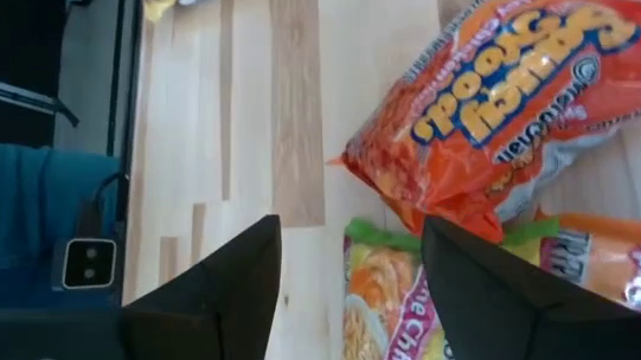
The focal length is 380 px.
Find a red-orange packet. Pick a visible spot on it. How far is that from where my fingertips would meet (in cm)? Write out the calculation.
Where the fingertips would meet: at (353, 231), depth ≈ 10.9 cm
Red-orange packet: at (558, 59), depth ≈ 14.1 cm
Ahead = object depth − fingertip depth = 14.1 − 10.9 = 3.2 cm
Right of the fingertips ≈ 8.0 cm
Down from the fingertips ≈ -5.8 cm
Straight-line distance = √(ahead² + right² + down²) = √(3.2² + 8.0² + (-5.8)²) = 10.4 cm
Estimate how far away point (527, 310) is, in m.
0.06
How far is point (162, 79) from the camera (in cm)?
38.4
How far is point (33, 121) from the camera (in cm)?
205.4
